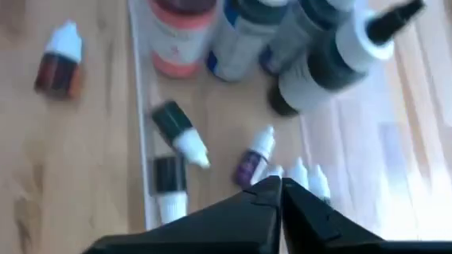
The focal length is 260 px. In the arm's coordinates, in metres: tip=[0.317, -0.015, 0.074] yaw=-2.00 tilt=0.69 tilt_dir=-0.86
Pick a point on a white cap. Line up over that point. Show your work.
White cap: pixel (65, 43)
Going straight down, the gripper lands at: (234, 196)
Offset right in the image: about -0.113 m
Offset up in the image: about 0.089 m
Image right, in the arm's axes = (cos(yaw), sin(yaw)) = (cos(-2.00), sin(-2.00)) = (-0.416, -0.909)
Image up, in the arm's axes = (-sin(yaw), cos(yaw)) = (0.909, -0.416)
Move = offset right * image right + offset up * image up = -0.113 * (-0.416, -0.909) + 0.089 * (0.909, -0.416) = (0.128, 0.066) m
New position = tip + move = (0.317, -0.015) + (0.128, 0.066) = (0.445, 0.051) m
Length of the move = sqrt(0.128^2 + 0.066^2) = 0.144 m
Lined up to begin with (within 0.02 m)? 0.144 >= 0.02, so no
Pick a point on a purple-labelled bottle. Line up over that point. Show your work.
Purple-labelled bottle: pixel (252, 165)
Going straight down, the gripper lands at: (234, 196)
Offset right in the image: about 0.009 m
Offset up in the image: about 0.022 m
Image right, in the arm's axes = (cos(yaw), sin(yaw)) = (cos(-2.00), sin(-2.00)) = (-0.416, -0.909)
Image up, in the arm's axes = (-sin(yaw), cos(yaw)) = (0.909, -0.416)
Move = offset right * image right + offset up * image up = 0.009 * (-0.416, -0.909) + 0.022 * (0.909, -0.416) = (0.016, -0.017) m
New position = tip + move = (0.317, -0.015) + (0.016, -0.017) = (0.333, -0.032) m
Length of the move = sqrt(0.016^2 + (-0.017)^2) = 0.023 m
Lined up to begin with (within 0.02 m)? 0.023 >= 0.02, so no
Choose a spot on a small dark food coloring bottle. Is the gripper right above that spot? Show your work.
Small dark food coloring bottle: pixel (355, 46)
Going straight down, the gripper lands at: (234, 196)
Offset right in the image: about 0.038 m
Offset up in the image: about 0.071 m
Image right, in the arm's axes = (cos(yaw), sin(yaw)) = (cos(-2.00), sin(-2.00)) = (-0.416, -0.909)
Image up, in the arm's axes = (-sin(yaw), cos(yaw)) = (0.909, -0.416)
Move = offset right * image right + offset up * image up = 0.038 * (-0.416, -0.909) + 0.071 * (0.909, -0.416) = (0.049, -0.064) m
New position = tip + move = (0.317, -0.015) + (0.049, -0.064) = (0.366, -0.079) m
Length of the move = sqrt(0.049^2 + (-0.064)^2) = 0.081 m
Lined up (within 0.02 m)? 0.081 >= 0.02, so no
